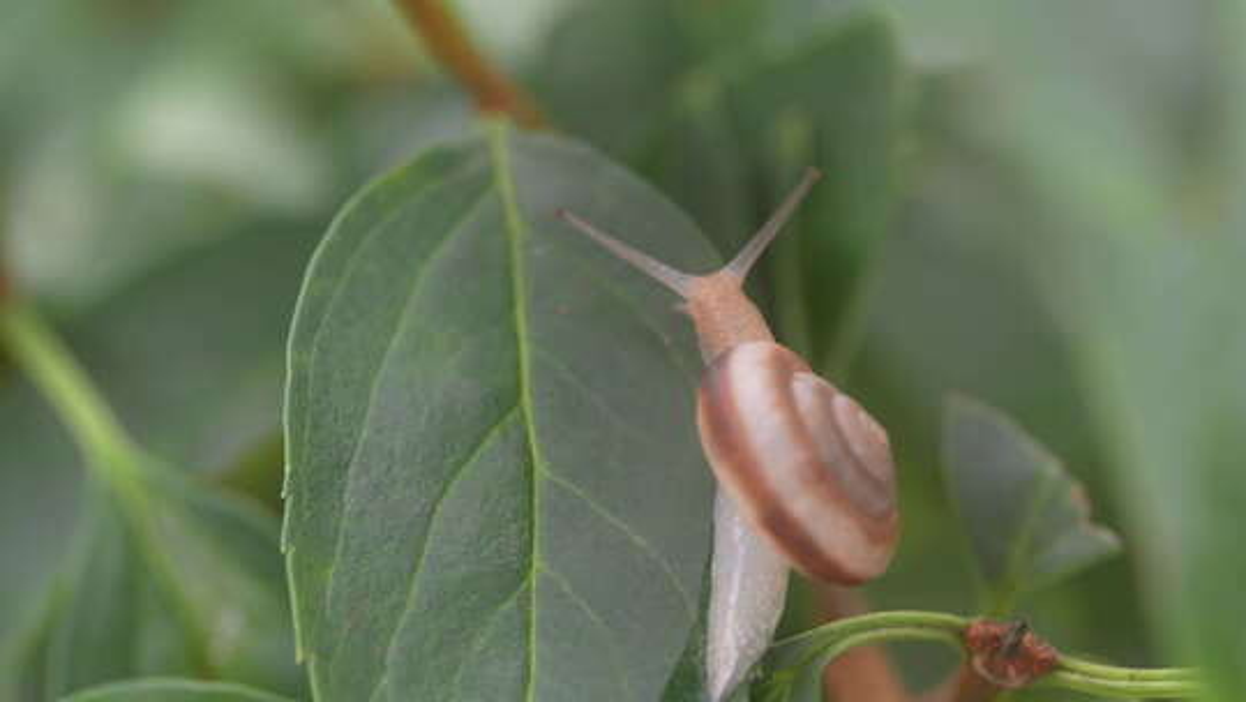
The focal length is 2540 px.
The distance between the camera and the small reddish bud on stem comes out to 13.4 cm.
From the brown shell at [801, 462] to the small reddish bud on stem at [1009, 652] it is 1.9 cm.
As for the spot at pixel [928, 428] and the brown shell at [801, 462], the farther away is the spot at pixel [928, 428].
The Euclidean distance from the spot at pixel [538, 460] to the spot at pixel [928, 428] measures 6.6 cm.
